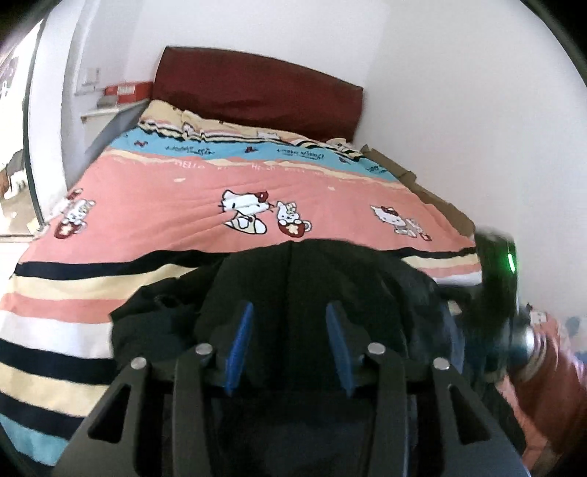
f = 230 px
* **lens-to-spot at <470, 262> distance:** 642 mm.
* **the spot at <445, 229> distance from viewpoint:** 824 mm.
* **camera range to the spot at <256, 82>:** 1103 mm.
